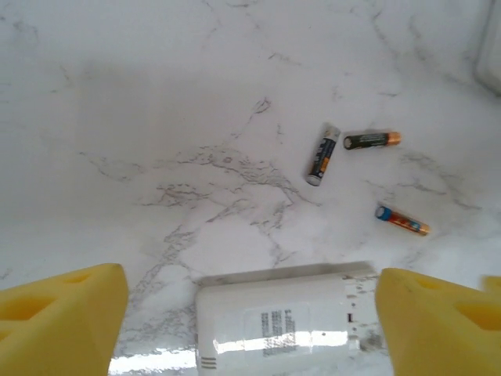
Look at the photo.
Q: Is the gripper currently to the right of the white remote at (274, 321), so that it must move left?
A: No.
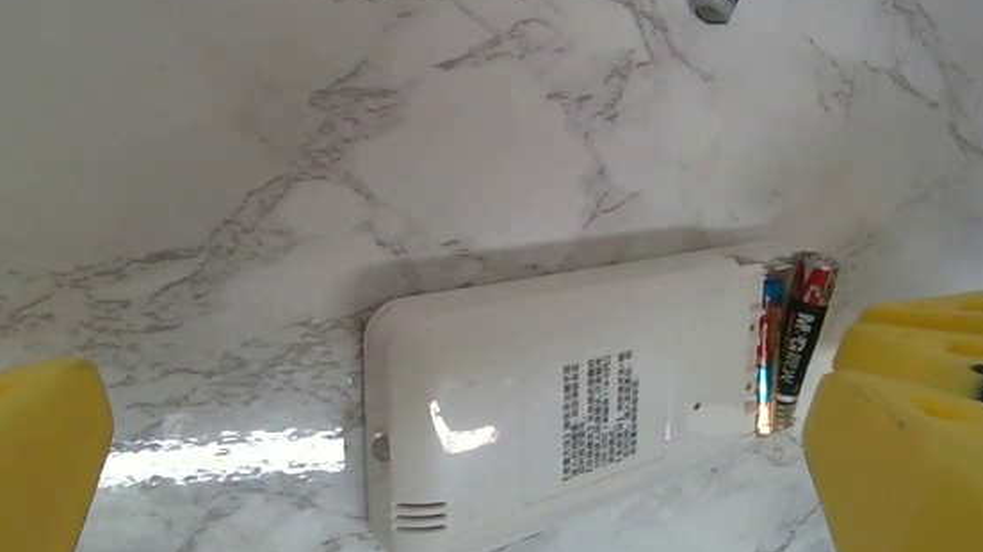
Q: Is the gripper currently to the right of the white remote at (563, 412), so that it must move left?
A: No.
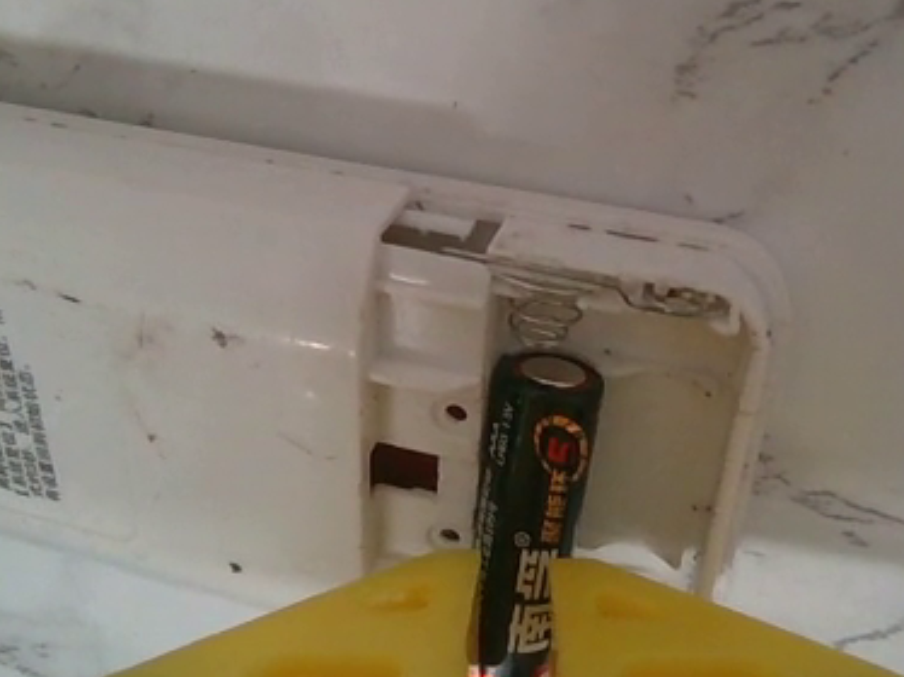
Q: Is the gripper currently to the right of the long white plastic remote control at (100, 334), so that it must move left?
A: Yes.
